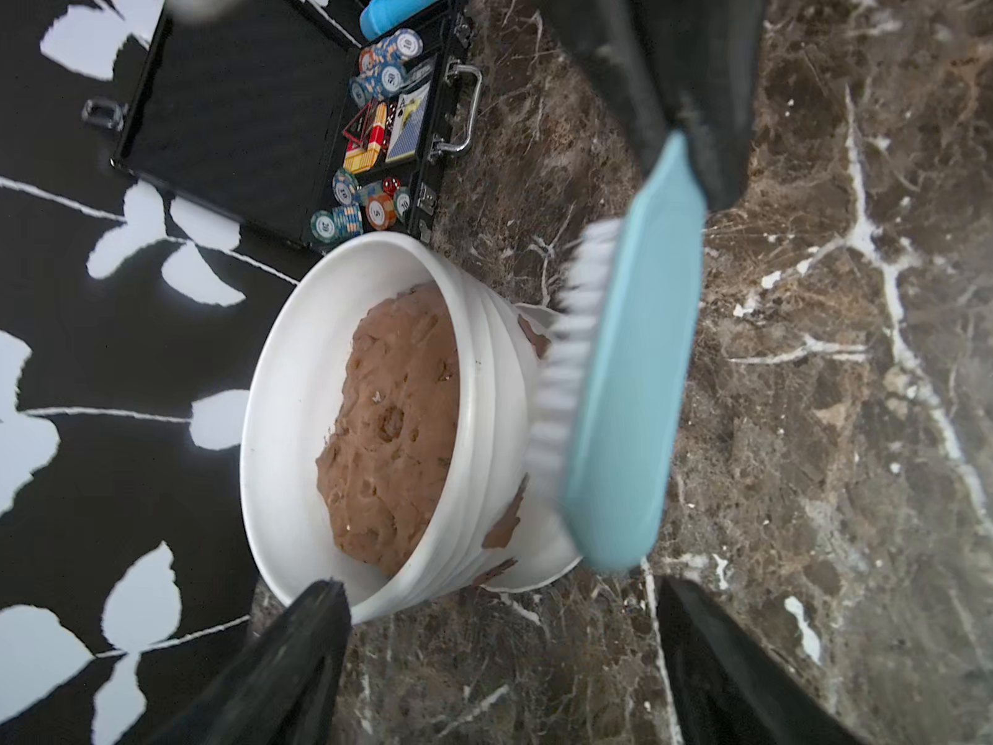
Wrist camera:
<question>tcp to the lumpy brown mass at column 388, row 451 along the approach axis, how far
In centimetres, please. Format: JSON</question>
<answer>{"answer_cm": 15.8}</answer>
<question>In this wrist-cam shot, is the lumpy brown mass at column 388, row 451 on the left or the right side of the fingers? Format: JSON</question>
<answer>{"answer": "left"}</answer>
